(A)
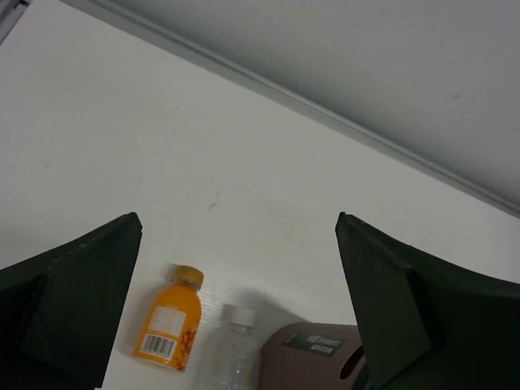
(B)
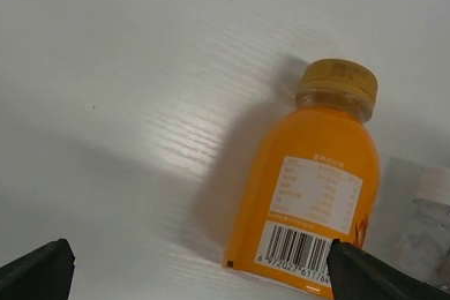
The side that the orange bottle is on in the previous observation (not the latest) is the left.
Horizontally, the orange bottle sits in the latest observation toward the right.
